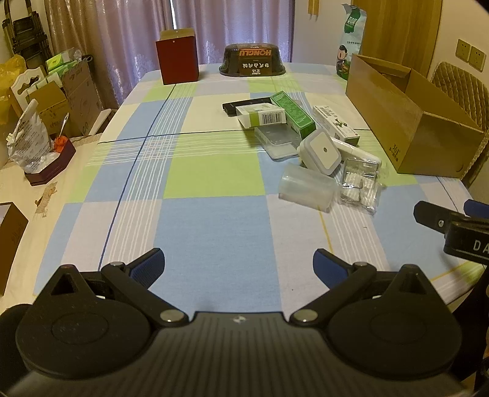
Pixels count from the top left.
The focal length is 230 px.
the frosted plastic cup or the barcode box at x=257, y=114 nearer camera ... The frosted plastic cup.
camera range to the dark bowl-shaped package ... 59.4 centimeters.
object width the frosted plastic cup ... 5.1 centimeters.
